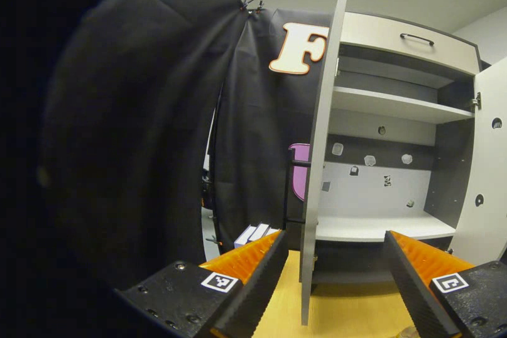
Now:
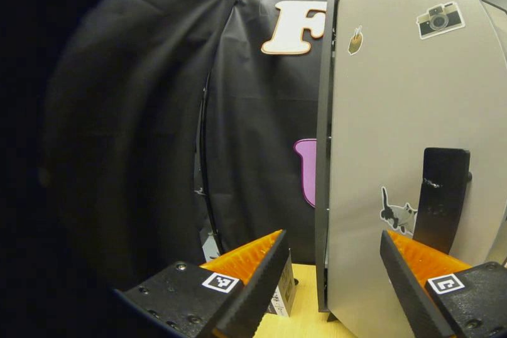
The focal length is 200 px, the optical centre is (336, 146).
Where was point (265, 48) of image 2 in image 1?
[272, 66]
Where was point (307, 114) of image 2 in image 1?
[302, 124]
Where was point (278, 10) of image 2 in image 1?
[285, 31]
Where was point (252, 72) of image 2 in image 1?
[259, 84]
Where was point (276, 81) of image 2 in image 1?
[279, 94]
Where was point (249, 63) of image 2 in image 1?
[257, 76]
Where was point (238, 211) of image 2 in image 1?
[237, 198]
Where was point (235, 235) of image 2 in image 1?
[232, 220]
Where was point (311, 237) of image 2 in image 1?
[294, 224]
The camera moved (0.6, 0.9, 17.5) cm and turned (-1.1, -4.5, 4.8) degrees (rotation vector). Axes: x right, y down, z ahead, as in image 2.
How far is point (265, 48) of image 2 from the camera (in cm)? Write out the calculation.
In image 1: (272, 66)
Lens distortion: too large to triangulate
Depth: about 58.9 cm
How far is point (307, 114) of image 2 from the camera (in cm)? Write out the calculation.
In image 1: (302, 124)
Lens distortion: too large to triangulate
Depth: about 62.5 cm
